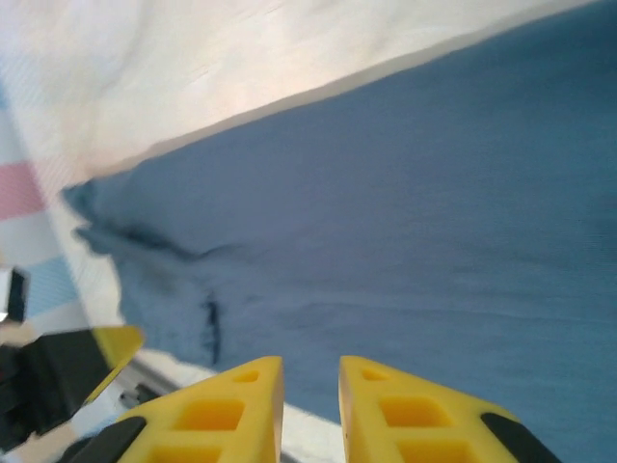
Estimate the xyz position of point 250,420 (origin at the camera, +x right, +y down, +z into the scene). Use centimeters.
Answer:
(-0.9, 3.1, 6.2)

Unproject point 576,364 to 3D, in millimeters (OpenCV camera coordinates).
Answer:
(113, 55, 156)

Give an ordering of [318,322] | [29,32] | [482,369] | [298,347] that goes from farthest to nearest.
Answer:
[29,32] > [298,347] > [318,322] > [482,369]

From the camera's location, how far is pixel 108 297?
1.803 ft

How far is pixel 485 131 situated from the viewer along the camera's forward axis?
0.151 m

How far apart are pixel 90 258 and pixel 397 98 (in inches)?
20.88

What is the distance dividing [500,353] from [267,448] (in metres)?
0.150

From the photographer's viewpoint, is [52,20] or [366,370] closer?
[366,370]

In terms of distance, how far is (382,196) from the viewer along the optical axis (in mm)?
191

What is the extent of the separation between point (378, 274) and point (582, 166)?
0.349ft

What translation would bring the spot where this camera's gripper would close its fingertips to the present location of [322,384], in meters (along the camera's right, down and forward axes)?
(0.012, 0.075, 0.182)

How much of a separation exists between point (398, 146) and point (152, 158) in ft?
0.750

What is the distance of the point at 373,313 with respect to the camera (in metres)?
0.221

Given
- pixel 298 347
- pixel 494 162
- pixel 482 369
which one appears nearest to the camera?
pixel 494 162

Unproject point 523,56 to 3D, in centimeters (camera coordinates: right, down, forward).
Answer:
(7.8, -6.3, 13.4)

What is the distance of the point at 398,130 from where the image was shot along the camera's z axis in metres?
0.174

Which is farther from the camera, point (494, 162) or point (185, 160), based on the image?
point (185, 160)

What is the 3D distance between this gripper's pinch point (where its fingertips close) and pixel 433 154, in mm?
116

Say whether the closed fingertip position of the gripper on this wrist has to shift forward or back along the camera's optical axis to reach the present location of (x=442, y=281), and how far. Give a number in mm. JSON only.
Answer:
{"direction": "forward", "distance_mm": 92}

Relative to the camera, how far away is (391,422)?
0.070 m

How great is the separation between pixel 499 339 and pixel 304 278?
120 millimetres

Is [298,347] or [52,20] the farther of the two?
[52,20]

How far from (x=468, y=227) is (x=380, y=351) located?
0.099m

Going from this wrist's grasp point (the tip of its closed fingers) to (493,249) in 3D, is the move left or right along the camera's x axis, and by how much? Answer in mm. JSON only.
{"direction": "right", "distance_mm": 81}

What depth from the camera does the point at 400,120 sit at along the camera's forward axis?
6.78 inches

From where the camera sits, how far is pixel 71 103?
411 millimetres

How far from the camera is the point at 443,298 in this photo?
187mm
